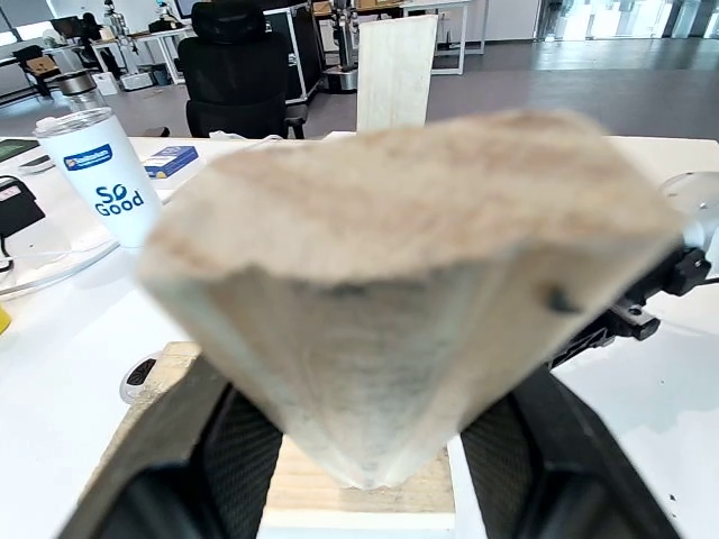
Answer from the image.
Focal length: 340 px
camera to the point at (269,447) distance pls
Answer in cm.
About 7.5 centimeters.

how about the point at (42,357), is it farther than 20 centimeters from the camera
Yes.

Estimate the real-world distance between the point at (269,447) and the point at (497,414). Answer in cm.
About 4.9 centimeters.

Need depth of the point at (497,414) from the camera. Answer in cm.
About 6.5 centimeters.

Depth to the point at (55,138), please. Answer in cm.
About 35.0 centimeters.

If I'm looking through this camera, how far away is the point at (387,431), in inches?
About 2.7 inches.

